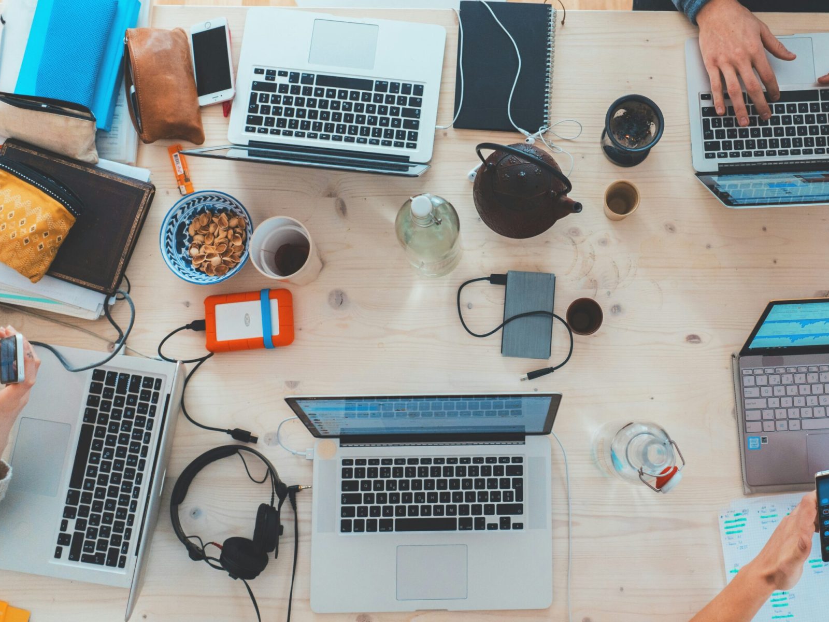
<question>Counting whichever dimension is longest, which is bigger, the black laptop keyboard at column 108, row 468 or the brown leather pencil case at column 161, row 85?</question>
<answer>The black laptop keyboard</answer>
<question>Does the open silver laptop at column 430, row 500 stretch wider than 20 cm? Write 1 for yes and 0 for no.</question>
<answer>1</answer>
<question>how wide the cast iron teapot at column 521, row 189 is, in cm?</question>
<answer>15.3 cm</answer>
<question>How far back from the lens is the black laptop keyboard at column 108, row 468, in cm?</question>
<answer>99.1 cm</answer>
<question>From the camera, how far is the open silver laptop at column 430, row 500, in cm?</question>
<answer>101.2 cm</answer>
